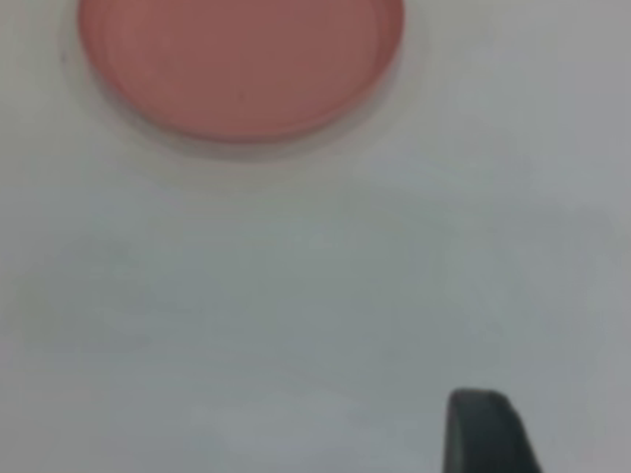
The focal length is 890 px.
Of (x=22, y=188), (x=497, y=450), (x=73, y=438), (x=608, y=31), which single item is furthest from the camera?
(x=608, y=31)

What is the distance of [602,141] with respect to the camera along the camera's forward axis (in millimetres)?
539

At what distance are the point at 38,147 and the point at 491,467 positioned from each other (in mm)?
461

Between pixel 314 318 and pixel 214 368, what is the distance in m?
0.059

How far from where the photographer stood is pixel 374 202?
0.509m

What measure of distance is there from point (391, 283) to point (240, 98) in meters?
0.150

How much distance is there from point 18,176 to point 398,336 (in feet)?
0.771

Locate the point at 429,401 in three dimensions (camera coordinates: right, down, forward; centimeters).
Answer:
(5.7, 8.3, 45.0)

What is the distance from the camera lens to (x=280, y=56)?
558 mm

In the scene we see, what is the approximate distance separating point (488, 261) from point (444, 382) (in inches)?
3.04

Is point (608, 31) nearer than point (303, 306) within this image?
No

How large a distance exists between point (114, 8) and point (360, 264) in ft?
0.781

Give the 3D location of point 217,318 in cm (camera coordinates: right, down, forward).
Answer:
(-5.2, 4.3, 46.8)

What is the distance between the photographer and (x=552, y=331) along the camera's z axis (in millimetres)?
474

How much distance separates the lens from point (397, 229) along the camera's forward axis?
1.645 feet

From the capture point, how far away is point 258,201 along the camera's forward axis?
0.506 m

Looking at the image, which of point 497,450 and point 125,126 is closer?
point 497,450

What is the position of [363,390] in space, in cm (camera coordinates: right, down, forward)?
(2.4, 7.8, 45.1)

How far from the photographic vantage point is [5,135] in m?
0.522

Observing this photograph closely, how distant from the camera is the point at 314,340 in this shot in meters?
0.464

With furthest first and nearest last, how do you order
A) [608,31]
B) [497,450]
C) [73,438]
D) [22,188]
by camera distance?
[608,31] > [22,188] > [73,438] > [497,450]

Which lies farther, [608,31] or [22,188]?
[608,31]

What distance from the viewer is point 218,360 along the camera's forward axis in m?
0.455
